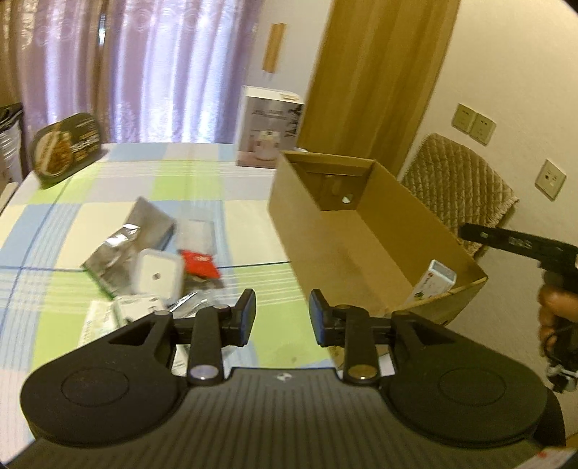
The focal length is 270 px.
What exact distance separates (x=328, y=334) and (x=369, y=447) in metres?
0.06

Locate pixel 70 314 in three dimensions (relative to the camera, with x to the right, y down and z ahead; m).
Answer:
(-0.277, 0.109, 0.257)

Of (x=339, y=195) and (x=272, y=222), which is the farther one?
(x=339, y=195)

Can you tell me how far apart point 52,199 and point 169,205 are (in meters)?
0.27

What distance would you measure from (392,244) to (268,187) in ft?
0.96

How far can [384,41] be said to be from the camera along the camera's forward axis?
2.116 ft

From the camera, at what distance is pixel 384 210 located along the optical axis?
20.08 inches

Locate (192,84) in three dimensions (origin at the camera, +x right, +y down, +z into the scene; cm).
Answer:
(-49.9, -79.7, 125.7)

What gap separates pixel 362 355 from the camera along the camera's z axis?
2.67 inches

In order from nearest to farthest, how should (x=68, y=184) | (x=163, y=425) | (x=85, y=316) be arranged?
(x=163, y=425), (x=85, y=316), (x=68, y=184)

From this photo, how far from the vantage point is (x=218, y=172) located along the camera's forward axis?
60.2 cm

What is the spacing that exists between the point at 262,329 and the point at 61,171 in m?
0.54

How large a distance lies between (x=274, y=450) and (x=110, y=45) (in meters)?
1.56

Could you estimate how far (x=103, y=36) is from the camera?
850mm

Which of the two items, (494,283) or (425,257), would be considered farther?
(494,283)

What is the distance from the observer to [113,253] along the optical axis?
29.4 cm

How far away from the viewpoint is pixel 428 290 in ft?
0.95

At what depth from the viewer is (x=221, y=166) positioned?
0.62 metres

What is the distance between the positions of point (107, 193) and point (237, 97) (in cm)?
115.4

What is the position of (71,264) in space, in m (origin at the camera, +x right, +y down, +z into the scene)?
(-0.322, 0.052, 0.313)

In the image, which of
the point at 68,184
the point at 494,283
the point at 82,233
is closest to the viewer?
the point at 82,233

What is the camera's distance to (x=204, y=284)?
1.183 ft
